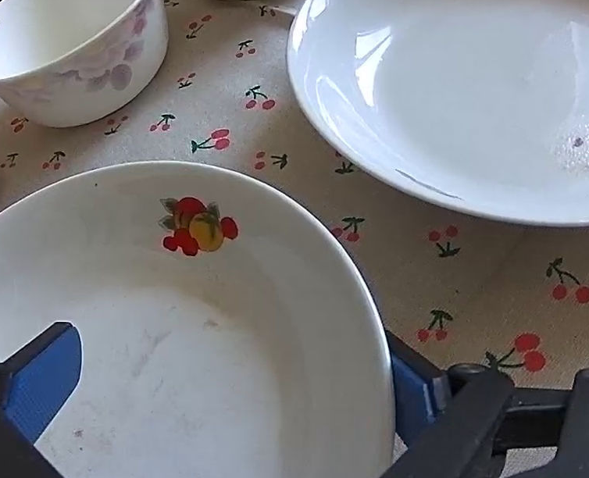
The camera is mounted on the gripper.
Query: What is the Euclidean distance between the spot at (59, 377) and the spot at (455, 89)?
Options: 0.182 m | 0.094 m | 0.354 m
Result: 0.182 m
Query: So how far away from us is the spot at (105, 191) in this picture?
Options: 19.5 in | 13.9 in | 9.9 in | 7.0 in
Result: 7.0 in
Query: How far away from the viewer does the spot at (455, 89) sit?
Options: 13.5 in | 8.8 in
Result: 8.8 in
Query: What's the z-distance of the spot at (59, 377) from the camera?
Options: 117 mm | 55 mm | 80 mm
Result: 117 mm
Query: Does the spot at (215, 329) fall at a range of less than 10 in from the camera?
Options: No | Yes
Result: Yes
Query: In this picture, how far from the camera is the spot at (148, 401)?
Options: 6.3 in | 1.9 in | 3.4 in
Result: 6.3 in
